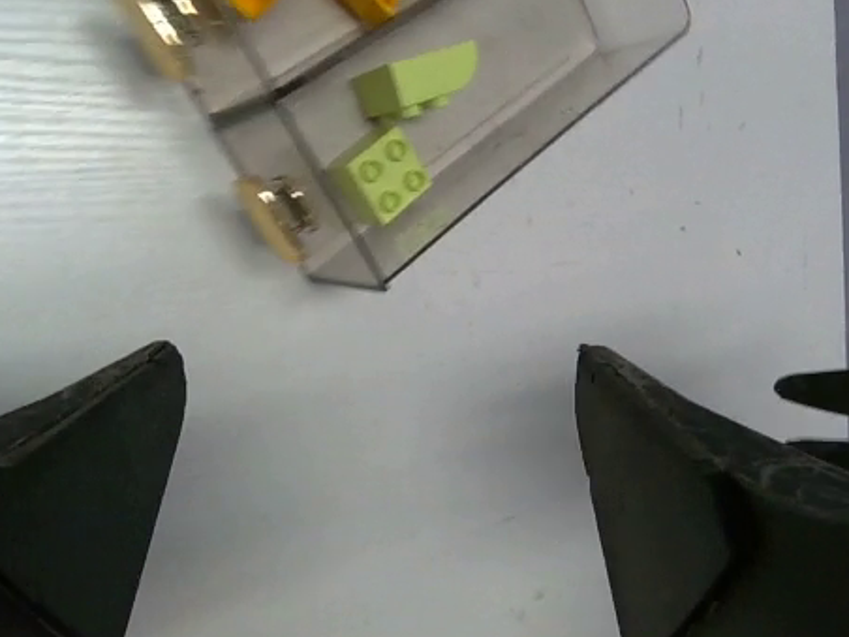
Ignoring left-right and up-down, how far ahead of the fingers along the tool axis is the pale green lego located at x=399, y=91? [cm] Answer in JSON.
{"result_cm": 17.4}
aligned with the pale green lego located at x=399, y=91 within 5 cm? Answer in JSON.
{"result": false}
